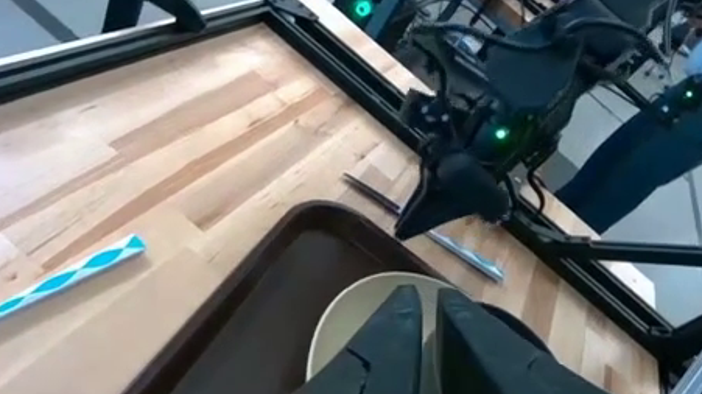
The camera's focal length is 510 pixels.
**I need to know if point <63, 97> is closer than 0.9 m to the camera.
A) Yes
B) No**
A

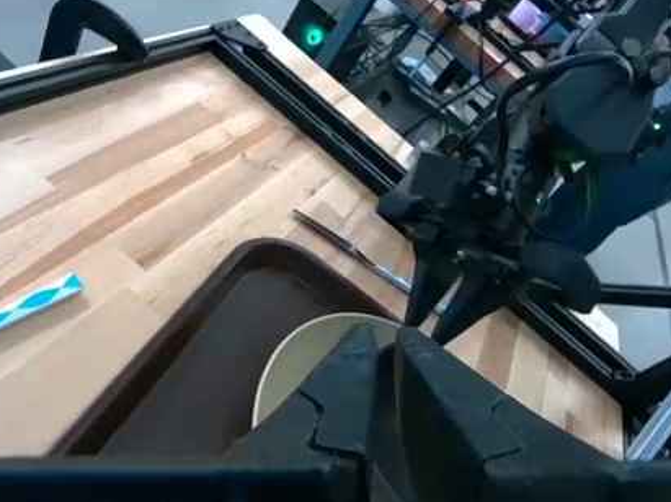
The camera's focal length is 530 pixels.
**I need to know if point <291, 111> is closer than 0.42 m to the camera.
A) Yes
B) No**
B

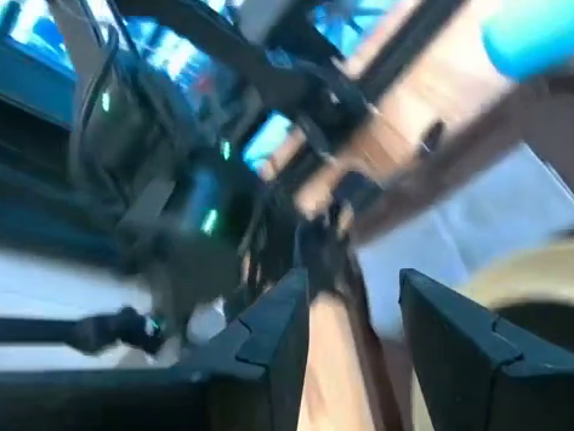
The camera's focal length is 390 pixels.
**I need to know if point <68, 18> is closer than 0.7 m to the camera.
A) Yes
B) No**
A

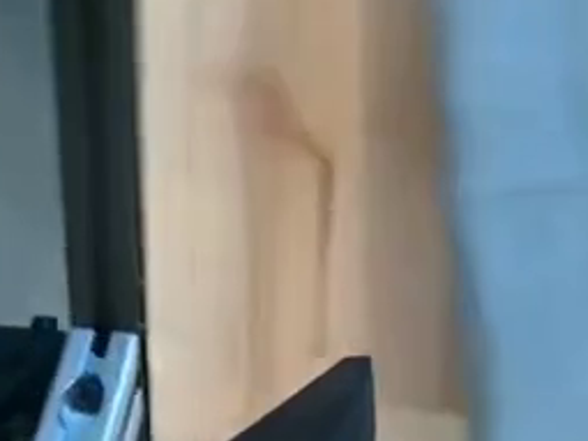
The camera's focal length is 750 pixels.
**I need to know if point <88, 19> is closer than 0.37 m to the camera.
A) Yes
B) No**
A

